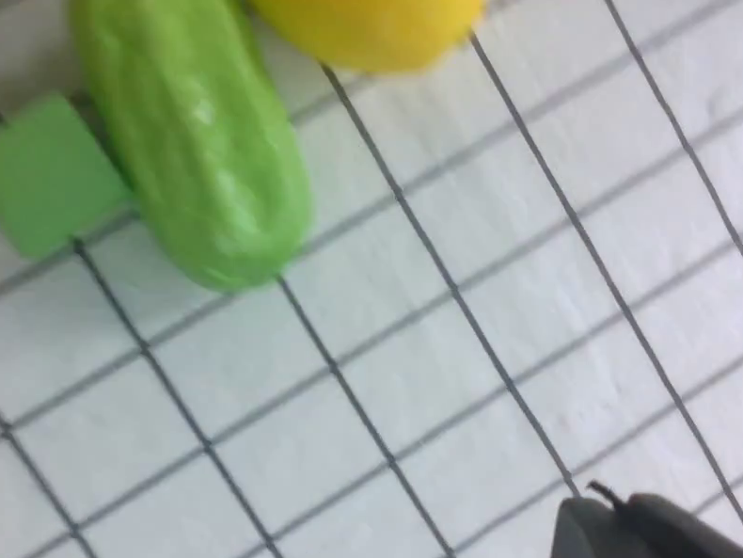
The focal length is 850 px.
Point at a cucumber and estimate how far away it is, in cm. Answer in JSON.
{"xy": [185, 98], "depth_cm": 22.6}
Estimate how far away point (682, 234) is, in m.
0.30
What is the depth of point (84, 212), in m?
0.23
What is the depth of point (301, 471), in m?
0.28
